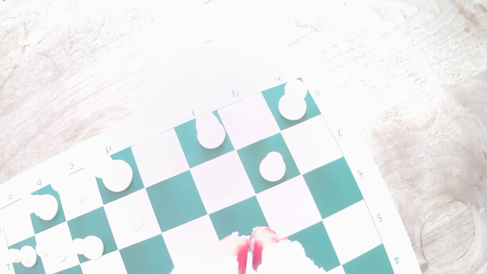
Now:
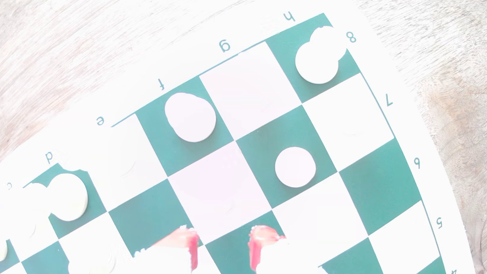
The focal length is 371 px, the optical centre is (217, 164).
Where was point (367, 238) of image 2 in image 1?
[321, 221]
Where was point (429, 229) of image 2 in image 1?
[371, 221]
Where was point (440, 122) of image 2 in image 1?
[379, 148]
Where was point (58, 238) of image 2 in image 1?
[104, 204]
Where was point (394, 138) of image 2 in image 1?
[342, 156]
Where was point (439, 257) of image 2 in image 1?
[381, 244]
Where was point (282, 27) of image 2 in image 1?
[273, 85]
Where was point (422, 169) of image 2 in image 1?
[364, 178]
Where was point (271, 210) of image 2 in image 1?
[255, 195]
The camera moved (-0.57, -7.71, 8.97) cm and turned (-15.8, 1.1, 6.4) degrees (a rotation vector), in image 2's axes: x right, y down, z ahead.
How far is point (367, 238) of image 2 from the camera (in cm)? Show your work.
Same point in image 1: (321, 221)
Lens distortion: too large to triangulate
Estimated depth ≈ 17.3 cm
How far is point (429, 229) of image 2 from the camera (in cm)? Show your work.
Same point in image 1: (371, 221)
Lens distortion: too large to triangulate
Estimated depth ≈ 17.0 cm
